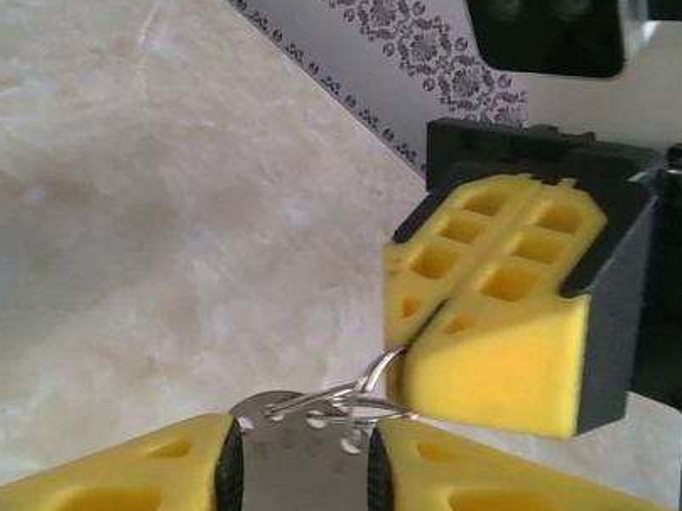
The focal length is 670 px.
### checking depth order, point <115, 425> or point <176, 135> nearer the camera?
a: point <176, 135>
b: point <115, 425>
b

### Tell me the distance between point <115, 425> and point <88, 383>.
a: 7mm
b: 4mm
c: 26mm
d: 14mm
c

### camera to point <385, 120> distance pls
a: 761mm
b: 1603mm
a

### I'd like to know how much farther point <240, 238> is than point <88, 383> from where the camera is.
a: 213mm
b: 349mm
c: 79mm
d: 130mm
d

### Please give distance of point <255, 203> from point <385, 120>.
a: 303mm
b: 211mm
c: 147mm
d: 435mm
a

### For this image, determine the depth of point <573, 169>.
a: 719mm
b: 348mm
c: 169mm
c

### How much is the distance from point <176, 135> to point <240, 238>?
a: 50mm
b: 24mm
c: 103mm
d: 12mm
c

